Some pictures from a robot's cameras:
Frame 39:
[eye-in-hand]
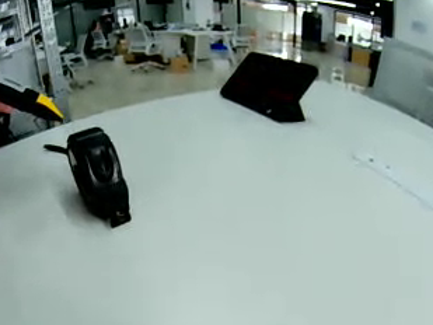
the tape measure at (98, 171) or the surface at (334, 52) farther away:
the surface at (334, 52)
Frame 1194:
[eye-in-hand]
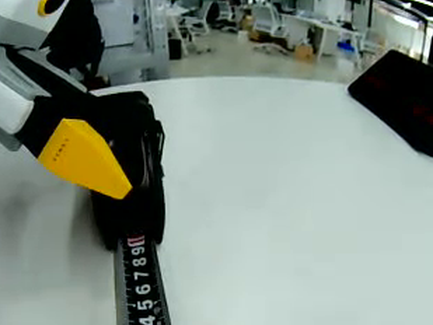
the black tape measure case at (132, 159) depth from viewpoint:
0.178 m
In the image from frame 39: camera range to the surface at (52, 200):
0.333 m
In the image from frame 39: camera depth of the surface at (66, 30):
4.727 m
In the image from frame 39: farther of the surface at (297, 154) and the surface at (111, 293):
the surface at (297, 154)
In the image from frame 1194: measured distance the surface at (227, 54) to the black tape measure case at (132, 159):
3.972 m
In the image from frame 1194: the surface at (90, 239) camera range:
0.193 m
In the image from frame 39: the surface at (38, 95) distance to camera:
0.330 m
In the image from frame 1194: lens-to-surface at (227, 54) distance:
3.857 m
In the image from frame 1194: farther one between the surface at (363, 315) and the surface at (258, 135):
the surface at (258, 135)
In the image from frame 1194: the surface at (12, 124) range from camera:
0.125 m
